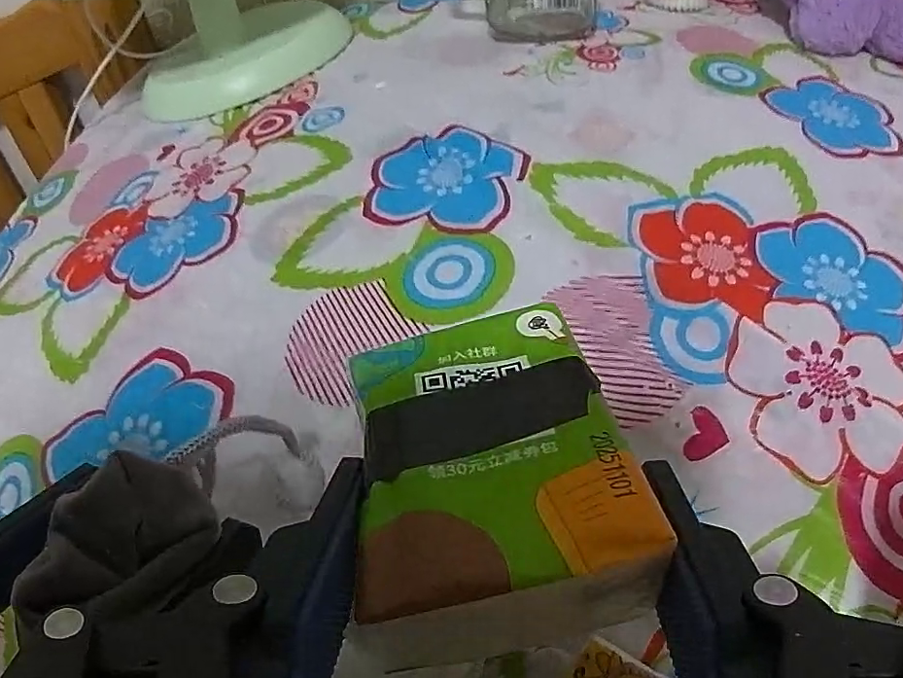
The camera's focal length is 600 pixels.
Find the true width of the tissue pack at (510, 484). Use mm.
Approx. 47 mm

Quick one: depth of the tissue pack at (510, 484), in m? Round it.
Approx. 0.10 m

